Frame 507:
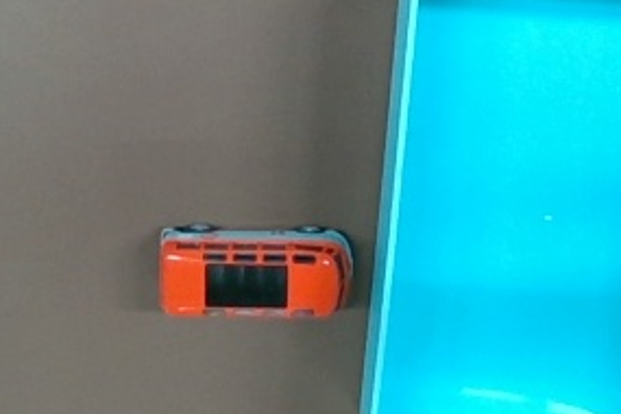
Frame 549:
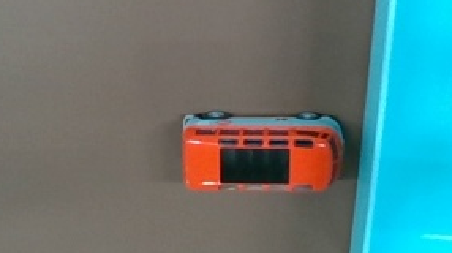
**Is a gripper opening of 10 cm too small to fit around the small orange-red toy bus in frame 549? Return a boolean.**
false

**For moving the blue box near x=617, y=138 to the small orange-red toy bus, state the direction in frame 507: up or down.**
down

